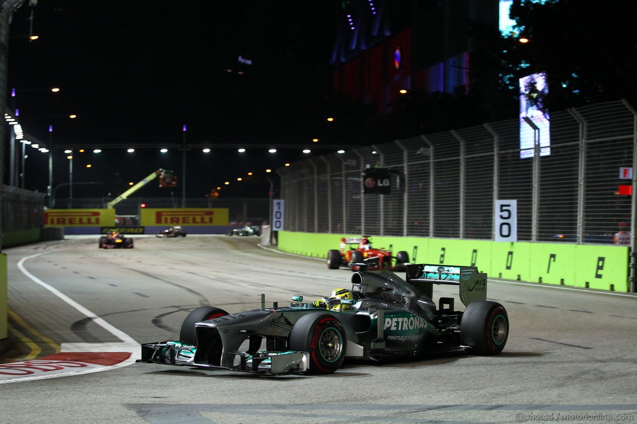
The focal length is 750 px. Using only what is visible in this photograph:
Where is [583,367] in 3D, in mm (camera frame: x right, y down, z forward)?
(2950, 1728, 8328)

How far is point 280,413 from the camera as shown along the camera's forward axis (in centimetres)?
599

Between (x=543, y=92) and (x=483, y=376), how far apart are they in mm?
28659

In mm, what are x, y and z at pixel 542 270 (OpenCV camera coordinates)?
(6321, 1642, 21094)

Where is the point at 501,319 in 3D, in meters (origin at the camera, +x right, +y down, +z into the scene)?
(2.28, 1.34, 9.34)

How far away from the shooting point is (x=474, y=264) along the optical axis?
23672mm

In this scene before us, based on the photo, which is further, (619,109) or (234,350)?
(619,109)

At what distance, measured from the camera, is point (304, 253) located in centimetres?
4022

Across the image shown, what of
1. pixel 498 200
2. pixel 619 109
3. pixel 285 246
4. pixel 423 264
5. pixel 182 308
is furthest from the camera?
pixel 285 246

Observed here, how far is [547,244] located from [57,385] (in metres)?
16.4

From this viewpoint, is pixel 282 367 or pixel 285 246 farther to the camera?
pixel 285 246

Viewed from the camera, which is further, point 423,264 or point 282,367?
point 423,264

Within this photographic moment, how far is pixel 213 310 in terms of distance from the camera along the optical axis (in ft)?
28.1

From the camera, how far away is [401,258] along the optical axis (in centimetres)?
2486

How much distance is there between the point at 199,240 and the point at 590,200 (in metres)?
46.7

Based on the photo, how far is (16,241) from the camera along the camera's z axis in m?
54.8

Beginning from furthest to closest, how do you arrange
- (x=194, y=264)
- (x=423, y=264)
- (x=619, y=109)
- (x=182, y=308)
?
1. (x=194, y=264)
2. (x=619, y=109)
3. (x=182, y=308)
4. (x=423, y=264)

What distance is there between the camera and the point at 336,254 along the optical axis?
26953 millimetres

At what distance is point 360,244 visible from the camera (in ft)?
86.6

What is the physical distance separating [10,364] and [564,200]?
16.4 metres

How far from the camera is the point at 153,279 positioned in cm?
2278

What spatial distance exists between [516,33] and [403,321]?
36.3 metres

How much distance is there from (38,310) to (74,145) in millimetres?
50766
